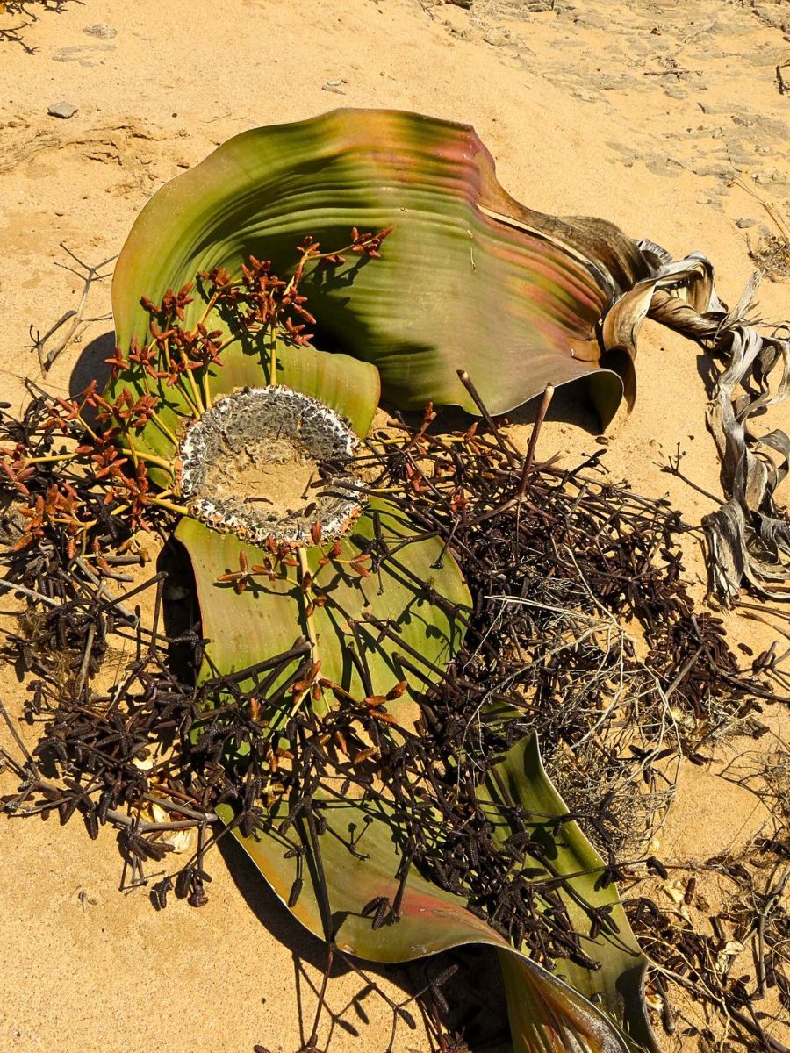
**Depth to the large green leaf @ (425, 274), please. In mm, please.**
929 mm

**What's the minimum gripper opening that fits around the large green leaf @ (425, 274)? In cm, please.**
23.0 cm

